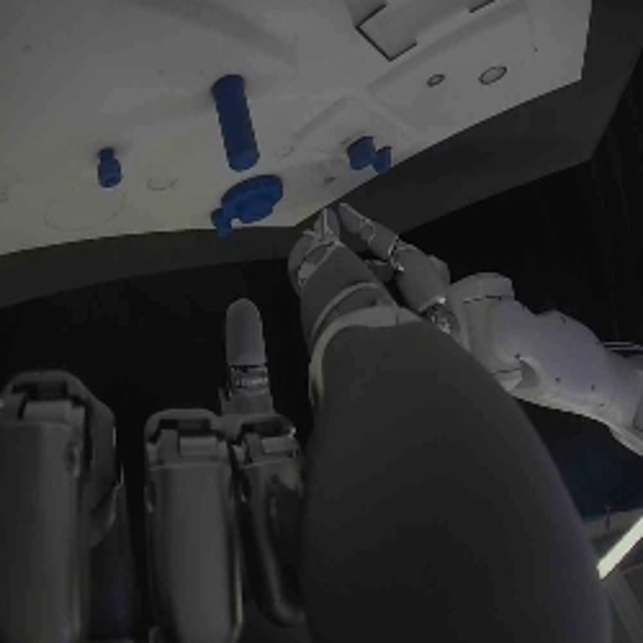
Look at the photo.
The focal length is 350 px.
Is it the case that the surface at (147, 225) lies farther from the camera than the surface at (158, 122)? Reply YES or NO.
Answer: YES
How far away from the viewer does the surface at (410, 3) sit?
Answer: 13.9 centimetres
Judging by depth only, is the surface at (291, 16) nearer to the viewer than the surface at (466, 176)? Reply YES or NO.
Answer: YES
